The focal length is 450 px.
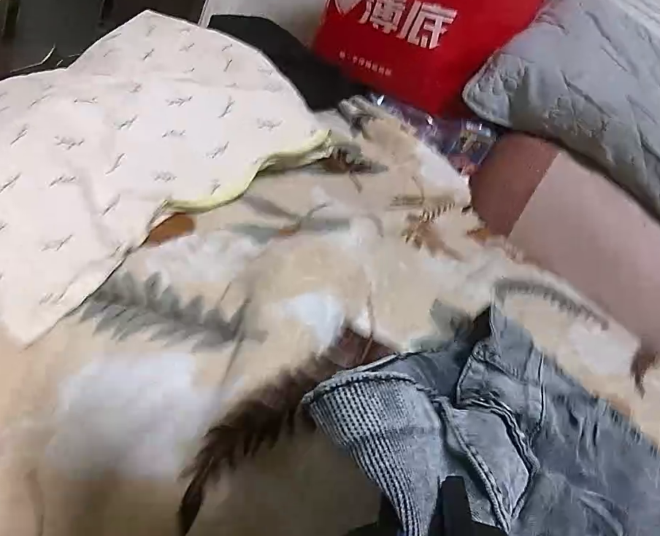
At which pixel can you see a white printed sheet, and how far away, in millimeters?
(84,165), 329 millimeters

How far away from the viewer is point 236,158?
43.9cm

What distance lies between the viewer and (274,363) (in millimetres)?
257

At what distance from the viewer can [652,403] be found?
1.384 feet

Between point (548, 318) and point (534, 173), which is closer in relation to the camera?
point (548, 318)

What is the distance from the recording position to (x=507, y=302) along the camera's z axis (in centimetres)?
47.1

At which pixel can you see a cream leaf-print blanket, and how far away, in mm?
[91, 399], 219 mm

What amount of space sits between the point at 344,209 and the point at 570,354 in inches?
11.76

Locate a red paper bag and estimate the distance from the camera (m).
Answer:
(427, 12), 0.546 m

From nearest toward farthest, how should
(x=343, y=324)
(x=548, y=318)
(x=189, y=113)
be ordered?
(x=343, y=324)
(x=189, y=113)
(x=548, y=318)

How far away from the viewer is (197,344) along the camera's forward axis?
0.274m

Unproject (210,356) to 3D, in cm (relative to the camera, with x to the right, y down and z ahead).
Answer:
(-7.5, 5.2, 26.8)

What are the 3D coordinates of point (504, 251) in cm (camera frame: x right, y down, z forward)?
(23.6, -2.9, 58.6)

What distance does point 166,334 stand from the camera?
27.4 centimetres

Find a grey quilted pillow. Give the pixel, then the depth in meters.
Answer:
[624,114], 0.528 meters

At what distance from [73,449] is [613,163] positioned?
70.9 cm

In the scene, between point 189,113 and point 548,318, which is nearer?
point 189,113

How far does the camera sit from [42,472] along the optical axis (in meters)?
0.179

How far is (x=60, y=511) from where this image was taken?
167mm

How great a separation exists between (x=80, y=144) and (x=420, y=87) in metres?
0.487

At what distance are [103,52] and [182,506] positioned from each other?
512mm
